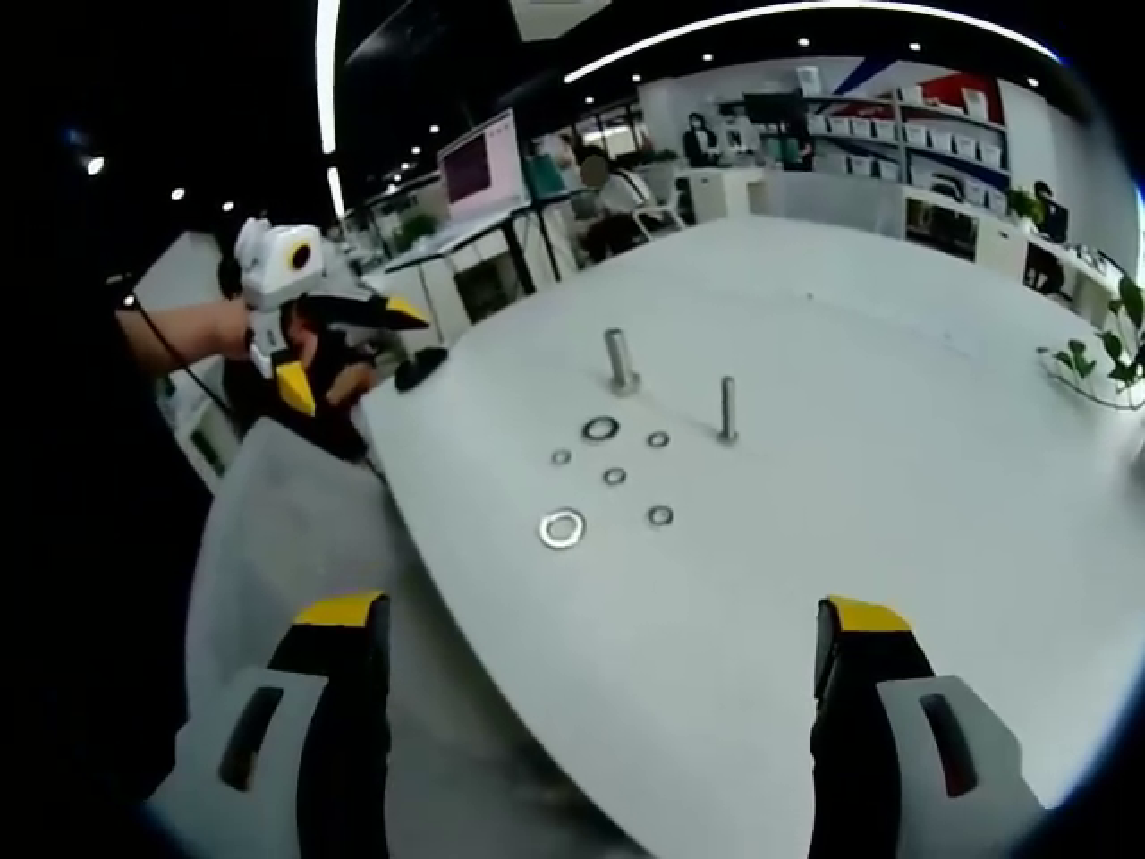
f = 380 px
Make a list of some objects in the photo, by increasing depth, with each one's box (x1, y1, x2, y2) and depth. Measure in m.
metal washer: [648, 505, 674, 528]; 0.264 m
metal bolt: [719, 376, 739, 446]; 0.298 m
metal washer: [581, 415, 619, 442]; 0.355 m
metal bolt: [605, 329, 640, 397]; 0.379 m
computer monitor: [438, 111, 528, 220]; 0.777 m
white desk: [680, 166, 766, 224]; 2.717 m

